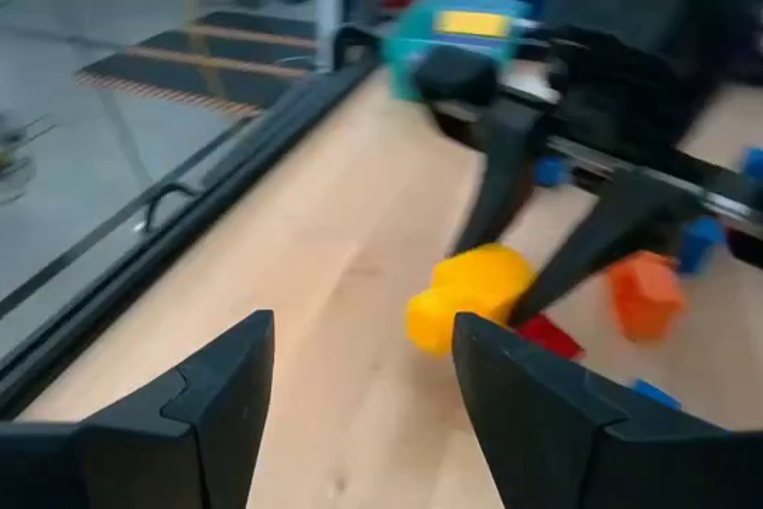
Input: is the gripper right of the yellow block at pixel (468, 294)
Output: No
Input: How far away from the viewer does the yellow block at pixel (468, 294) sit? Round it.
Output: 0.19 metres
